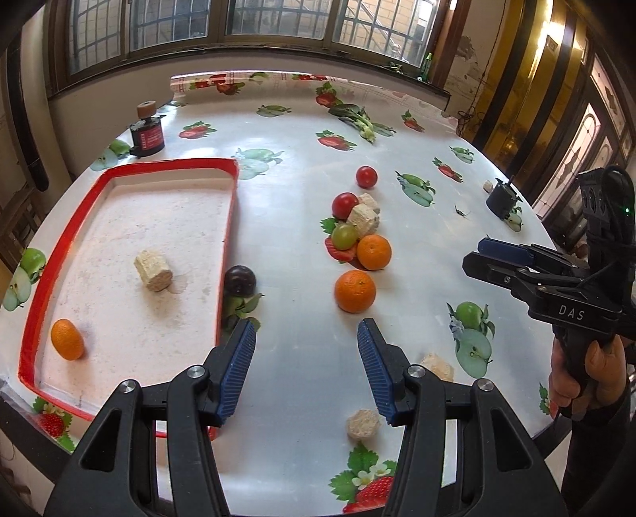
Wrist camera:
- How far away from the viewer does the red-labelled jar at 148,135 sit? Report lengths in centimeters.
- 30.0 cm
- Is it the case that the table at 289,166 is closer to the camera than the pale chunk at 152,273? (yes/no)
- No
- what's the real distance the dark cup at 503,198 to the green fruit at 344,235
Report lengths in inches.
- 15.2 in
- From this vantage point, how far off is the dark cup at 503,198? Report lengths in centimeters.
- 35.8 cm
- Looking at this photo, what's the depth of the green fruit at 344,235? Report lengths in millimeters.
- 244 mm
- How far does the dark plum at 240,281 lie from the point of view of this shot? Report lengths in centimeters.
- 19.2 cm
